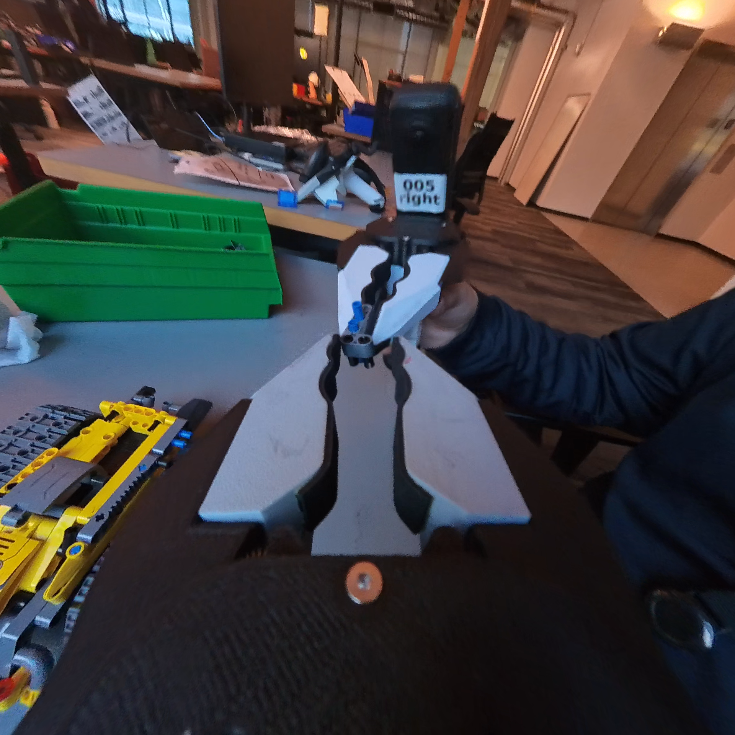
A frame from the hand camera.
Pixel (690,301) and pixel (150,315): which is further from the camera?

pixel (690,301)

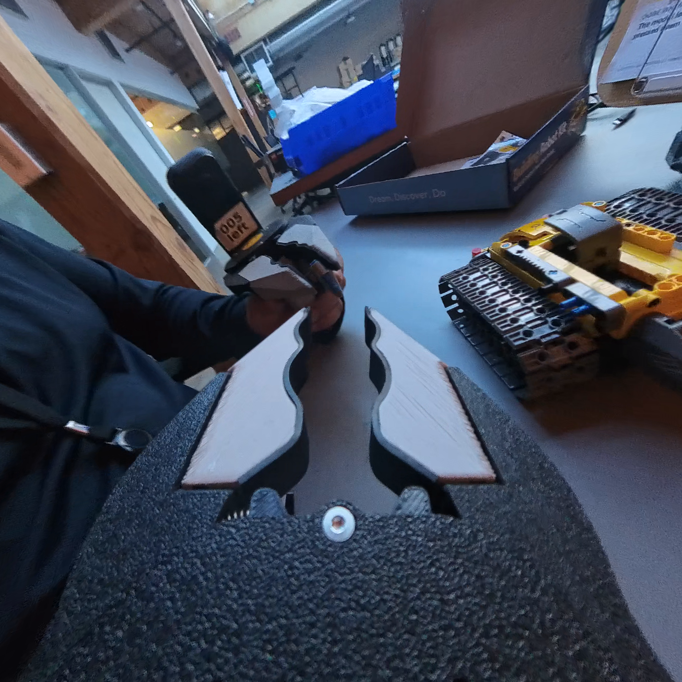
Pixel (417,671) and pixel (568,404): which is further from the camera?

pixel (568,404)

